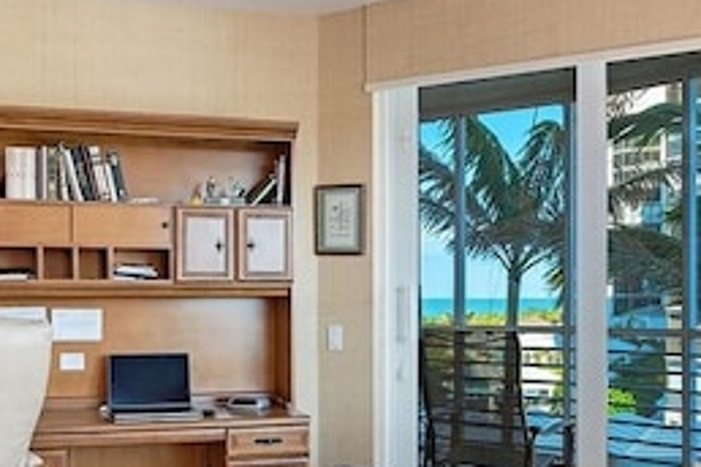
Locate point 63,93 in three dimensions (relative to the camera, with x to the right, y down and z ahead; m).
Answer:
(-1.35, -0.65, 4.10)

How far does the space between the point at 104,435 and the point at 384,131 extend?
1971 mm

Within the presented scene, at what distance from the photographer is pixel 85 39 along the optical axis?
414cm

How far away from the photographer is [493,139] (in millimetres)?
4251

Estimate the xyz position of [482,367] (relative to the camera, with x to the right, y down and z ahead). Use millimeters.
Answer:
(614, 643, 4172)

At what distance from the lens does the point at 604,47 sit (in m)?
3.82

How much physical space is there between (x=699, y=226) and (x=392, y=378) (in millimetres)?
1527

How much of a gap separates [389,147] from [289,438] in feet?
5.02

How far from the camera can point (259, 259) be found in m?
4.03

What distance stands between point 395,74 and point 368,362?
1382 millimetres

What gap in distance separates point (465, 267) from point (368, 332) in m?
0.56

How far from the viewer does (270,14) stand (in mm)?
4422

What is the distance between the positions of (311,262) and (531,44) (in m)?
1.43

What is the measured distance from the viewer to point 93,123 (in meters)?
3.84

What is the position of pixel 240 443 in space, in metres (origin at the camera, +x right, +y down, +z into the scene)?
(-0.47, 0.89, 3.61)

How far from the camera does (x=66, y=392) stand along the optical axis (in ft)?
13.1

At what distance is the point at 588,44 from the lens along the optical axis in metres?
3.86

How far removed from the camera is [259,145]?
4357 millimetres

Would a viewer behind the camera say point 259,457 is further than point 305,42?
No
